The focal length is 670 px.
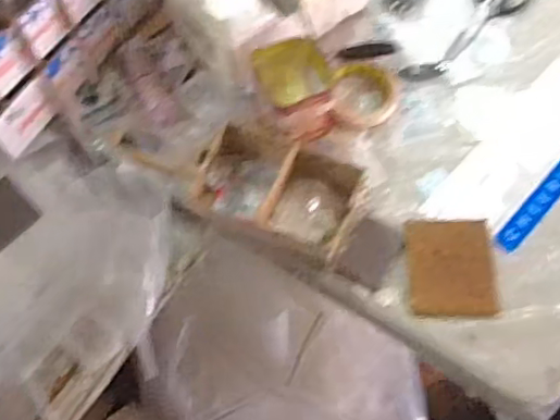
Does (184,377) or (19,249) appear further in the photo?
(184,377)

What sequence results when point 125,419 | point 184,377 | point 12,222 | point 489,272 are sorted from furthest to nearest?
point 125,419 → point 184,377 → point 12,222 → point 489,272

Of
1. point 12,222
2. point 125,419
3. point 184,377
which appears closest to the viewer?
point 12,222

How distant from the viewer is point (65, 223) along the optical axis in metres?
0.81

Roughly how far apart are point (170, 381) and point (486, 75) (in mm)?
689

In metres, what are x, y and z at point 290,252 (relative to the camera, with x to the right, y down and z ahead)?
(0.012, 0.048, 0.746)

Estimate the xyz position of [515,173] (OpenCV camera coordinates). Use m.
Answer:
(0.284, -0.044, 0.800)

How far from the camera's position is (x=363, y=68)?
87.7 centimetres

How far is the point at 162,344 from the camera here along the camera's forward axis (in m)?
1.16

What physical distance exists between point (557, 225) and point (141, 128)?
1.697ft

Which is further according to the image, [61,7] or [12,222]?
[12,222]

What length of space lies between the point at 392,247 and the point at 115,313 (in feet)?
1.10

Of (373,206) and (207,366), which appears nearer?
(373,206)

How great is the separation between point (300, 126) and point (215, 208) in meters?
0.14

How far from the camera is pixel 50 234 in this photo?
806mm

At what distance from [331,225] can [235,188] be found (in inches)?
4.89

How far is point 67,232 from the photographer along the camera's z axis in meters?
0.81

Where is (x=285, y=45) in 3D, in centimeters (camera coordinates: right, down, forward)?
(0.6, -19.5, 78.9)

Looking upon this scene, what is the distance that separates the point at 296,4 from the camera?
0.80m

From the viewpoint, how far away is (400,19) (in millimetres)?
908

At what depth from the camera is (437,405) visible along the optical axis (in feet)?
4.38

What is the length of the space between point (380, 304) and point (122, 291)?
304 millimetres

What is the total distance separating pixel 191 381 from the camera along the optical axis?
3.617 ft
